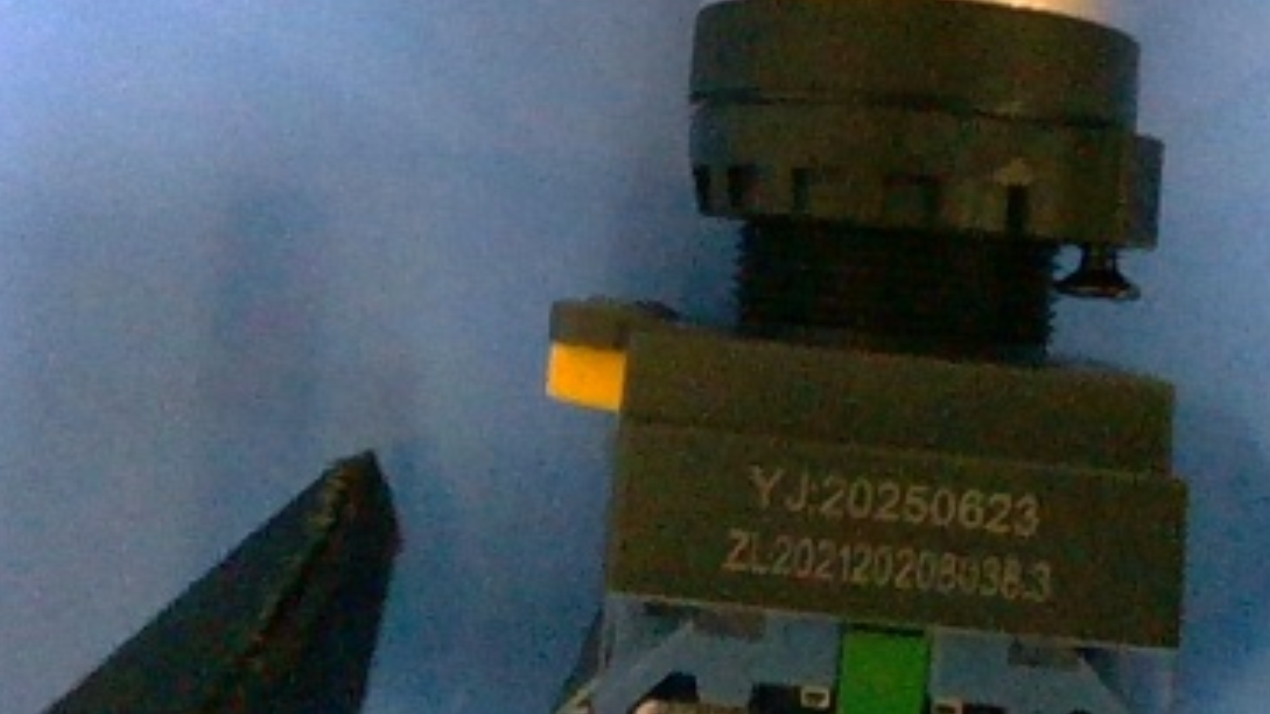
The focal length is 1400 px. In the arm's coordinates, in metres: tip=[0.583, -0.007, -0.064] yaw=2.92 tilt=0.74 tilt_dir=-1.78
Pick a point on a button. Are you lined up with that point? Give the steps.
Button: pixel (911, 369)
Where the gripper would land if lowered vertically: (838, 473)
Gap right in the picture ≈ 0.002 m
Gap up in the picture ≈ 0.006 m
Picture right, in the arm's axes = (cos(yaw), sin(yaw)) = (cos(2.92), sin(2.92)) = (-0.976, 0.220)
Picture up, in the arm's axes = (-sin(yaw), cos(yaw)) = (-0.220, -0.976)
Move = gap right × picture right + gap up × picture up = 0.002 × (-0.976, 0.220) + 0.006 × (-0.220, -0.976) = (-0.003, -0.005) m
New position = tip + move = (0.583, -0.007) + (-0.003, -0.005) = (0.580, -0.012) m
Distance to move = √((-0.003)² + (-0.005)²) = 0.006 m
Lined up (within 0.02 m)? 0.006 < 0.02, so yes
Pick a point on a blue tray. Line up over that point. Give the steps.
Blue tray: pixel (124, 19)
Where the gripper would land if lowered vertically: (838, 473)
Gap right in the picture ≈ -0.058 m
Gap up in the picture ≈ 0.034 m
Picture right, in the arm's axes = (cos(yaw), sin(yaw)) = (cos(2.92), sin(2.92)) = (-0.976, 0.220)
Picture up, in the arm's axes = (-sin(yaw), cos(yaw)) = (-0.220, -0.976)
Move = gap right × picture right + gap up × picture up = -0.058 × (-0.976, 0.220) + 0.034 × (-0.220, -0.976) = (0.049, -0.046) m
New position = tip + move = (0.583, -0.007) + (0.049, -0.046) = (0.632, -0.053) m
Distance to move = √(0.049² + (-0.046)²) = 0.067 m
Lined up before the move (within 0.02 m)? 0.067 ≥ 0.02, so no
